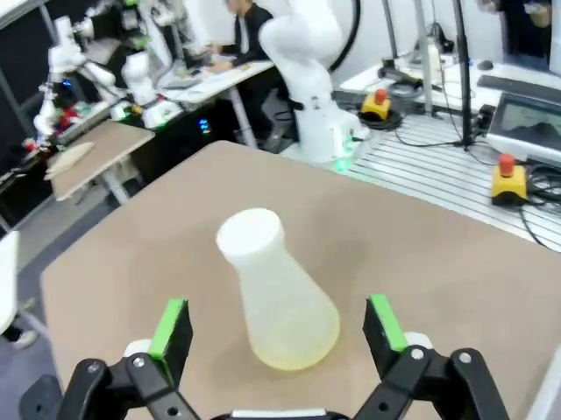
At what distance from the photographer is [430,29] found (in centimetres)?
201.4

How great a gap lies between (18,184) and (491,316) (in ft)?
15.511

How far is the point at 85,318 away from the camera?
459 millimetres

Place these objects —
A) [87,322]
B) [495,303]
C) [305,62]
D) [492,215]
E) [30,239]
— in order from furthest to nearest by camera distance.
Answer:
[30,239] > [305,62] > [492,215] > [87,322] > [495,303]

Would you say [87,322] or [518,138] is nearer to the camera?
[87,322]

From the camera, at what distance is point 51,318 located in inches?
18.85

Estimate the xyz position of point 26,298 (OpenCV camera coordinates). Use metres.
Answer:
(-2.176, 0.718, 2.045)

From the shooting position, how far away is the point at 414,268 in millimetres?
371

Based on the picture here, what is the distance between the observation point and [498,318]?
11.05 inches

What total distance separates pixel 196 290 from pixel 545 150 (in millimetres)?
816

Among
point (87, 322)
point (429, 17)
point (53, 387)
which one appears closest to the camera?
point (87, 322)

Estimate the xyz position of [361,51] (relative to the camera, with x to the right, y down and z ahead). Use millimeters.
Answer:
(787, -1574, 2684)

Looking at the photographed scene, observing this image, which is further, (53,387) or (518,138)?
(53,387)

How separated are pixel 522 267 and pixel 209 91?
1.744 m

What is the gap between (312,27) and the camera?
59.0cm

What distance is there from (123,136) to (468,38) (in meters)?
2.532

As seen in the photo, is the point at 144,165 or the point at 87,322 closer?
the point at 87,322

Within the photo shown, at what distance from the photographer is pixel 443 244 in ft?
1.257

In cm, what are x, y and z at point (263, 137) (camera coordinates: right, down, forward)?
(-13.9, -68.7, 274.1)

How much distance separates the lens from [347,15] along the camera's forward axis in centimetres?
250.4

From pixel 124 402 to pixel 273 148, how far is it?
2.603m

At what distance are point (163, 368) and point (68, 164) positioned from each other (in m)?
1.900

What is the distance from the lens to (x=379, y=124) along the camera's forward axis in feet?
3.018
